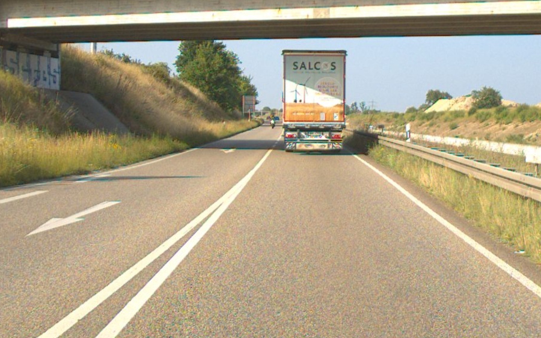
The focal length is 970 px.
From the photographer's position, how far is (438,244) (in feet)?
40.0

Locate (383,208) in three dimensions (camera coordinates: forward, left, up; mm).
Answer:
(16882, -1962, -659)

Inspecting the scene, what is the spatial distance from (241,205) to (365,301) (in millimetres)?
8896

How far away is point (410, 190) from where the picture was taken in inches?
807

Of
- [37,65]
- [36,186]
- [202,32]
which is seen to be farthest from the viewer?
[37,65]

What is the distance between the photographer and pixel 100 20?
40451mm

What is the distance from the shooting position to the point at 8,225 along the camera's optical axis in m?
13.9

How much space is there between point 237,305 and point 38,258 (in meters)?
3.36

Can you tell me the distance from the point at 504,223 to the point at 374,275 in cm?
396

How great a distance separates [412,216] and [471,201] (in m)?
1.02

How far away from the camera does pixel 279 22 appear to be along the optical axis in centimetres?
3872

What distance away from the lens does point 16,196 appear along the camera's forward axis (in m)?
19.2

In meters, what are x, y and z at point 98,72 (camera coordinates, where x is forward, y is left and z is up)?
(61.04, 10.64, 5.73)

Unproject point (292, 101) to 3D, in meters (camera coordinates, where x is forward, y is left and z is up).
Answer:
(38.45, -0.87, 2.54)

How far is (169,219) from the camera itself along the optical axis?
14632 millimetres

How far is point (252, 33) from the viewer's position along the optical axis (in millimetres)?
45081

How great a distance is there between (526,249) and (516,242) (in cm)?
61

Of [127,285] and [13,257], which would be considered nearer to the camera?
[127,285]

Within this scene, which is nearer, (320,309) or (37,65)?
(320,309)

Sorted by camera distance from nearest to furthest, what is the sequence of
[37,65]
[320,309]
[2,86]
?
[320,309] < [2,86] < [37,65]

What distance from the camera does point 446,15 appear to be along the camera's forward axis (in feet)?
106

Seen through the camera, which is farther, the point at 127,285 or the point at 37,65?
the point at 37,65

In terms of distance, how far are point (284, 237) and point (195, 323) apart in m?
5.30
